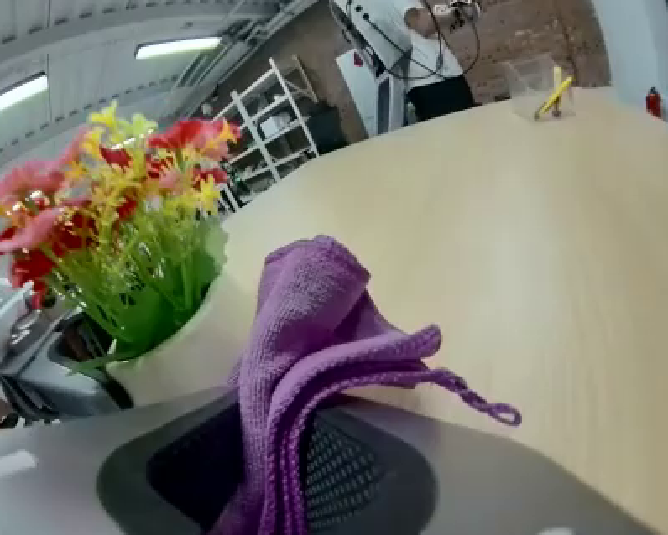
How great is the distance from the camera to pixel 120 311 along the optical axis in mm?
122

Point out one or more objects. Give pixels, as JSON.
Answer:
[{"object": "purple cloth", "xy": [306, 344]}]

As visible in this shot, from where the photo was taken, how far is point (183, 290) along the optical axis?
0.15 m

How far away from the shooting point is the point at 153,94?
3.22 m

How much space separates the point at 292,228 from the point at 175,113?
19.849 ft

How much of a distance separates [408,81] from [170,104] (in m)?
5.26

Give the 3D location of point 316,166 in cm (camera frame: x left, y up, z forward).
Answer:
(5.5, 36.8, 89.5)

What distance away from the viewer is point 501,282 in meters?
0.18

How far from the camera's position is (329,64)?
3.31 metres

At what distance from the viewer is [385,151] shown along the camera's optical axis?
0.66 metres

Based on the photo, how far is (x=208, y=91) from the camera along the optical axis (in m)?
4.04

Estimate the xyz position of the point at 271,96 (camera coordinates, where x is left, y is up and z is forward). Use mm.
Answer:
(985, 3052, 3887)

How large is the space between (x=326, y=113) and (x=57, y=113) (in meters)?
3.91

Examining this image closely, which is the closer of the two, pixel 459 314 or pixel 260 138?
pixel 459 314

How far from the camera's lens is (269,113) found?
3.84m

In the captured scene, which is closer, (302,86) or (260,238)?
(260,238)

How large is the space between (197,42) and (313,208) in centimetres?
358.7

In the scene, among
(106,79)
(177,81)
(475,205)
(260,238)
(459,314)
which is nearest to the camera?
(459,314)
